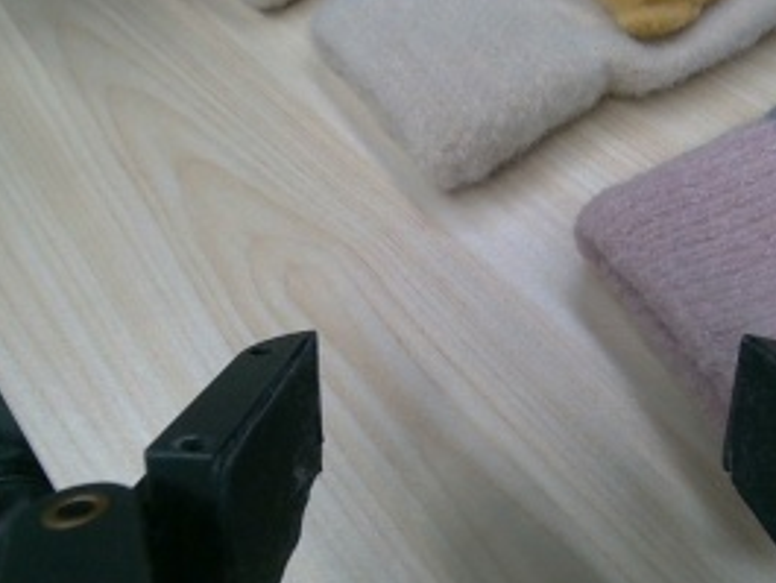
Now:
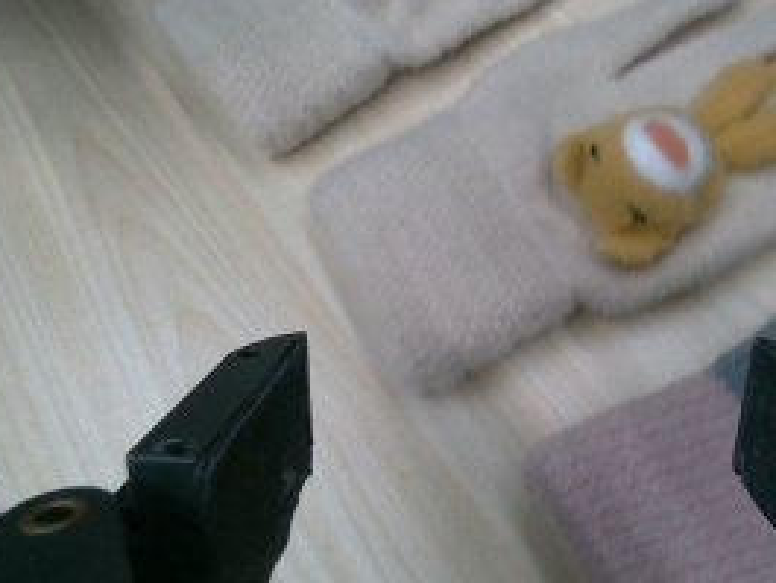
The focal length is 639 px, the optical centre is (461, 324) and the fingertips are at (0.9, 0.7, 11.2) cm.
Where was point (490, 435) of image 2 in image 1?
[529, 227]
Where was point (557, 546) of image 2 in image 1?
[618, 324]
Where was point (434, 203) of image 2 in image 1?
[446, 6]
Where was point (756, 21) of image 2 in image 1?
out of view
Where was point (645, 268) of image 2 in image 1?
[677, 36]
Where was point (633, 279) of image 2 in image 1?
[667, 49]
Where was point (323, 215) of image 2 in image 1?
[327, 38]
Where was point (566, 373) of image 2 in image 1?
[602, 163]
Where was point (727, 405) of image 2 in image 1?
out of view
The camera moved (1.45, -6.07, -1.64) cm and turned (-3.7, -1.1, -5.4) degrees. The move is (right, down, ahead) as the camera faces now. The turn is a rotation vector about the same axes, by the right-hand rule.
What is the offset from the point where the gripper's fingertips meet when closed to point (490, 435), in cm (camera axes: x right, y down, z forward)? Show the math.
Same point in image 1: (529, 227)
Lens distortion: small
Corrected for the turn = (529, 227) rotated by (3.7, 1.1, 5.4) degrees = (553, 192)
Disparity in y = 192 − 435 = -243 px
Pixels from centre = 192 − 324 = -132 px
Depth = (focal length × move down − pixels from centre × move ahead) / disparity = (639 × (-6.07) − (-132) × (-1.64)) / (-243) = (-3878.73 − 216.48) / (-243) = -4095.21 / (-243) = 16.9 cm
Right of the camera = (x − centre x) × depth / focal length = (490 − 461) × 16.9 / 639 = 0.8 cm
Down from the camera = (y − centre y) × depth / focal length = (435 − 324) × 16.9 / 639 = 2.9 cm
From the fingertips = (right, down, depth) − fingertips = (0.8, 2.9, 16.9) − (0.9, 0.7, 11.2) = (-0.1, 2.2, 5.7) cm
Would closing now pinch that exact spot? no
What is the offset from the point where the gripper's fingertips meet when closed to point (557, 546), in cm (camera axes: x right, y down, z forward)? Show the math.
Same point in image 1: (618, 324)
Lens distortion: small
Corrected for the turn = (618, 324) rotated by (3.7, 1.1, 5.4) degrees = (633, 298)
Disparity in y = 298 − 546 = -248 px
Pixels from centre = 298 − 324 = -26 px
Depth = (focal length × move down − pixels from centre × move ahead) / disparity = (639 × (-6.07) − (-26) × (-1.64)) / (-248) = (-3878.73 − 42.64) / (-248) = -3921.37 / (-248) = 15.8 cm
Right of the camera = (x − centre x) × depth / focal length = (557 − 461) × 15.8 / 639 = 2.4 cm
Down from the camera = (y − centre y) × depth / focal length = (546 − 324) × 15.8 / 639 = 5.5 cm
From the fingertips = (right, down, depth) − fingertips = (2.4, 5.5, 15.8) − (0.9, 0.7, 11.2) = (1.5, 4.8, 4.6) cm
Would closing now pinch that exact spot? no
